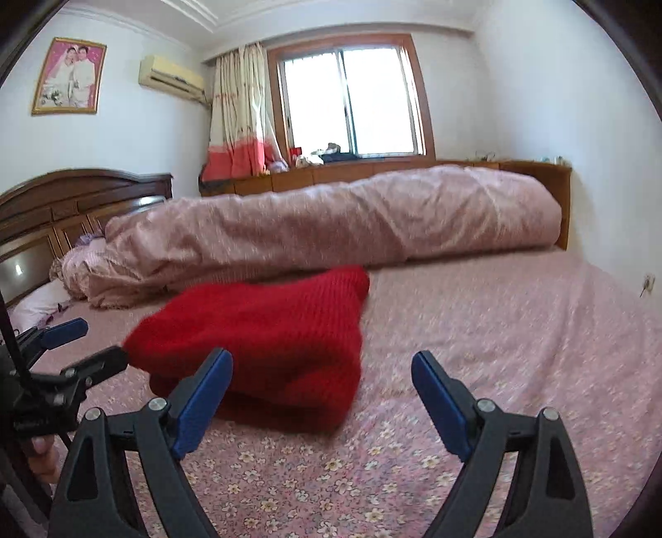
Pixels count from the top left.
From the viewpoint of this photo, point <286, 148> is 93.6in away.
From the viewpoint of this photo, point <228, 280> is 19.2in away.
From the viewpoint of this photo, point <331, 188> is 19.3in away.
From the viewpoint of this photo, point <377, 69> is 76.9in away.
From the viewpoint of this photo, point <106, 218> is 43.5in away.
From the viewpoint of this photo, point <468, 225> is 17.4in away.
